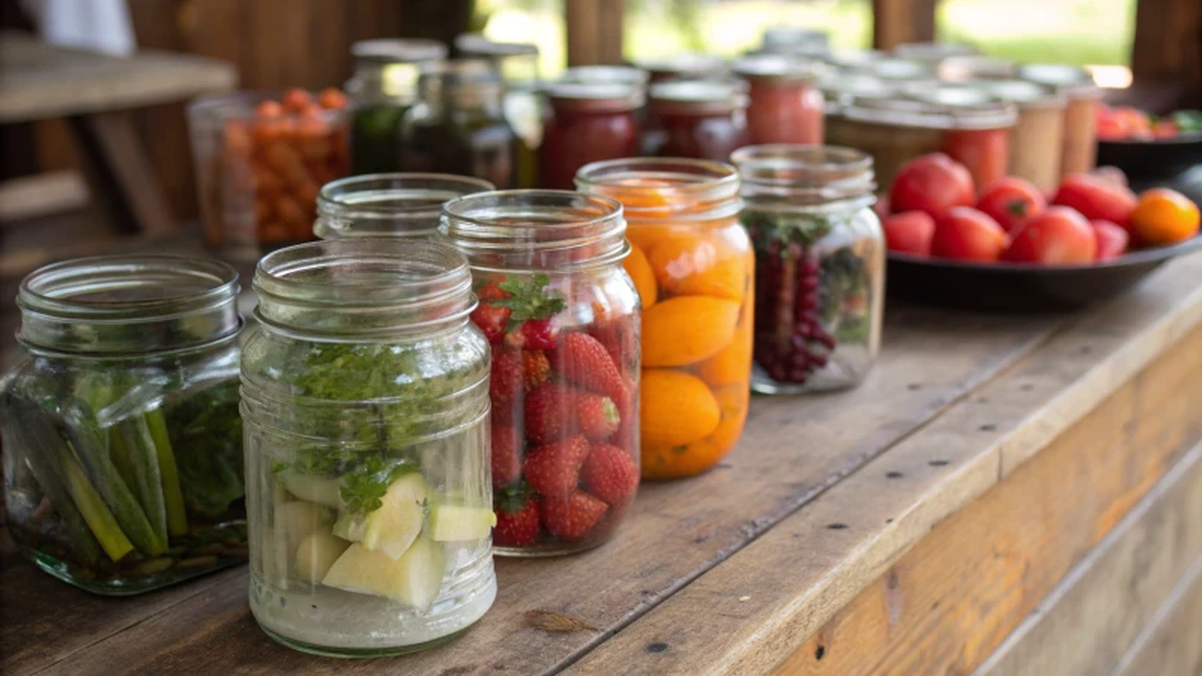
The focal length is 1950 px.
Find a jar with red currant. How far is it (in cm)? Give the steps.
Position in the image: (556, 362)
Opposite edges: (538, 191), (571, 552)
Size in the image = sqrt((571 - 538)**2 + (552 - 191)**2) = 363 px
Physical size ~ 15.0 cm
Distance from the camera = focal length * physical size / size in the image = 1950 * 15.0 / 363 = 80.6 cm
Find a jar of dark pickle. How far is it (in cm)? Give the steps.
Position in the image: (813, 265)
Opposite edges: (807, 147), (819, 388)
Size in the image = sqrt((819 - 807)**2 + (388 - 147)**2) = 241 px
Physical size ~ 12.4 cm
Distance from the camera = focal length * physical size / size in the image = 1950 * 12.4 / 241 = 100.3 cm
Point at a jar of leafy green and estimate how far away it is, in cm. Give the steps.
Position in the image: (368, 449)
Opposite edges: (362, 242), (371, 654)
Size in the image = sqrt((371 - 362)**2 + (654 - 242)**2) = 412 px
Physical size ~ 15.7 cm
Distance from the camera = focal length * physical size / size in the image = 1950 * 15.7 / 412 = 74.3 cm
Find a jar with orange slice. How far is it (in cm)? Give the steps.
Position in the image: (687, 305)
Opposite edges: (672, 158), (702, 470)
Size in the image = sqrt((702 - 672)**2 + (470 - 158)**2) = 313 px
Physical size ~ 14.3 cm
Distance from the camera = focal length * physical size / size in the image = 1950 * 14.3 / 313 = 89.1 cm
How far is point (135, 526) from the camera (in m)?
0.791
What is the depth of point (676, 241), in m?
0.886
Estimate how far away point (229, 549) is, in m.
0.820
